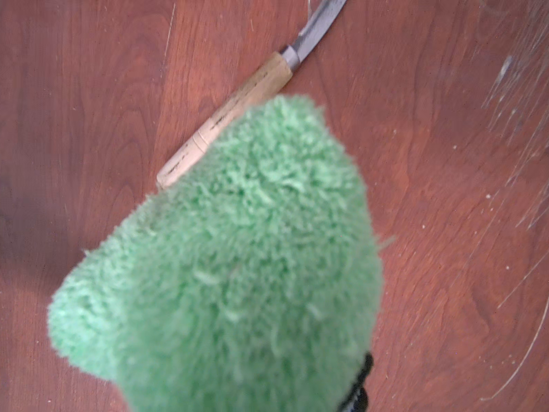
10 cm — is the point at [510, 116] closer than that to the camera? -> No.
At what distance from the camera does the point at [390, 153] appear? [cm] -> 18.7 cm, roughly.
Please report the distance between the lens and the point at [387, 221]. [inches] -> Its depth is about 7.8 in.
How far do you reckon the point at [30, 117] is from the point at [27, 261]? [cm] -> Somewhere around 13.9 cm.
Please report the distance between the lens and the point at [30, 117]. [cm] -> Maybe 19.6 cm.
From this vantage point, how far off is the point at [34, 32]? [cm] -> Close to 18.3 cm.
